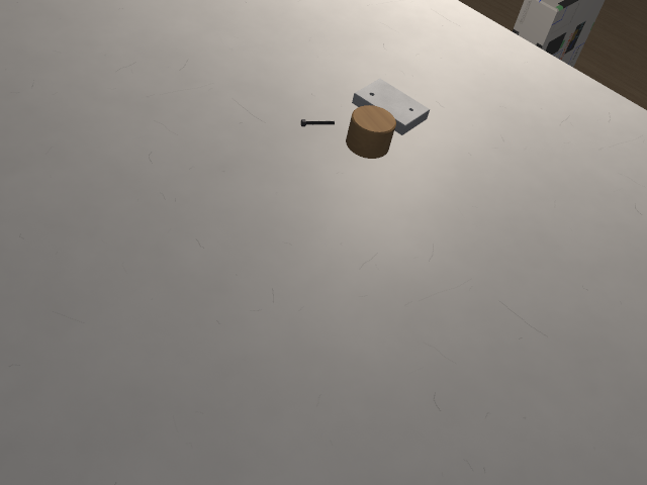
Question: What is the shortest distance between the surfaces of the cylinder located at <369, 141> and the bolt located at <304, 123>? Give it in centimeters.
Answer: 2 centimetres

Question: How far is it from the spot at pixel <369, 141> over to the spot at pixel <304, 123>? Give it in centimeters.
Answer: 7 centimetres

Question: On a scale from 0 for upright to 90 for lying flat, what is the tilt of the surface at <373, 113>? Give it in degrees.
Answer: 90°

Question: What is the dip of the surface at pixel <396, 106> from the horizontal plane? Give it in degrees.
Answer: 0°

